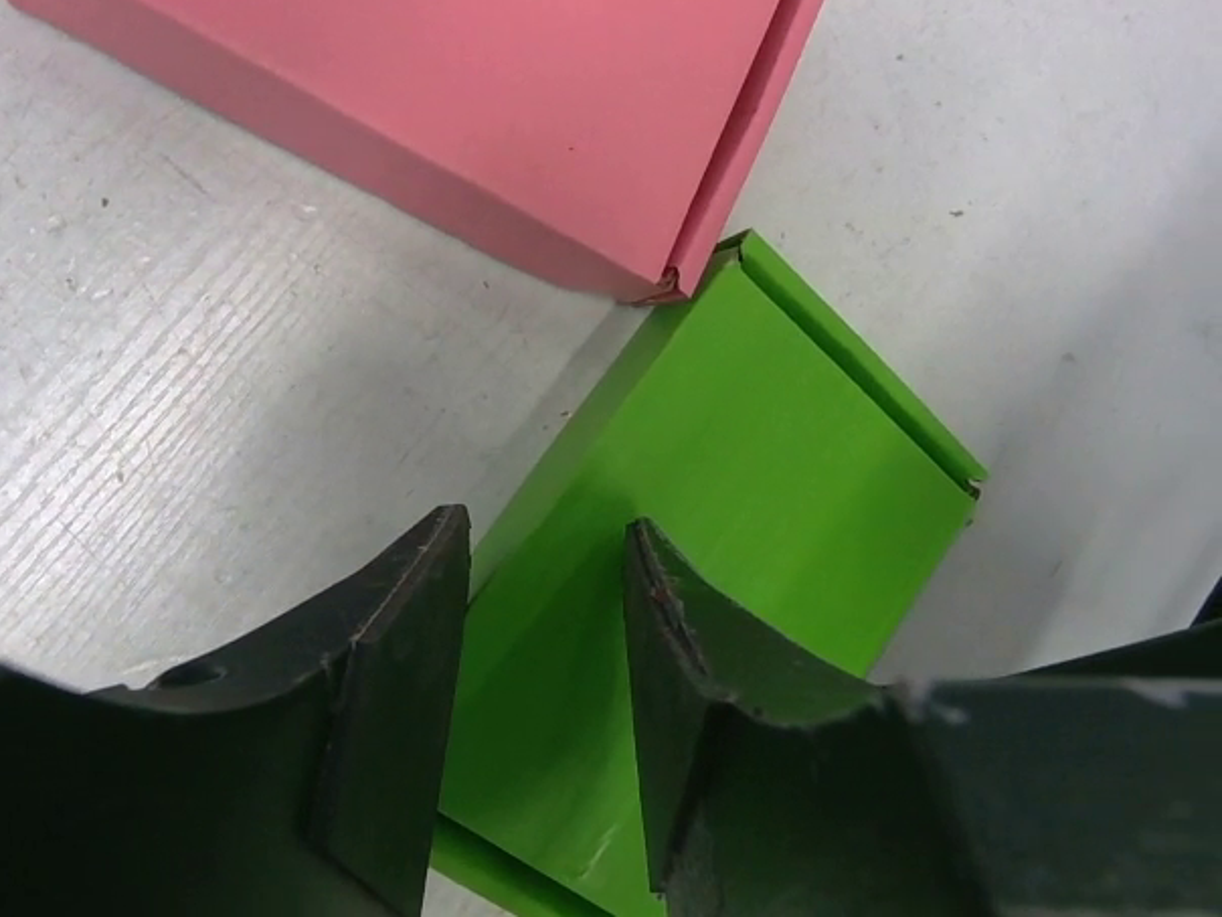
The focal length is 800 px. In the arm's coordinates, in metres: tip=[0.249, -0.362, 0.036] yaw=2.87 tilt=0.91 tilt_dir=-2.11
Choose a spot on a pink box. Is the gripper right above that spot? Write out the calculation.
Pink box: pixel (563, 106)
Spot straight below the gripper: (543, 531)
Error right in the image ≈ 0.001 m
Error up in the image ≈ 0.077 m
Image right, in the arm's axes = (cos(yaw), sin(yaw)) = (cos(2.87), sin(2.87)) = (-0.963, 0.268)
Image up, in the arm's axes = (-sin(yaw), cos(yaw)) = (-0.268, -0.963)
Move = error right × image right + error up × image up = 0.001 × (-0.963, 0.268) + 0.077 × (-0.268, -0.963) = (-0.022, -0.074) m
Target = tip + move = (0.249, -0.362) + (-0.022, -0.074) = (0.227, -0.436) m
Length of the move = √((-0.022)² + (-0.074)²) = 0.077 m
Lined up (within 0.02 m)? 0.077 ≥ 0.02, so no
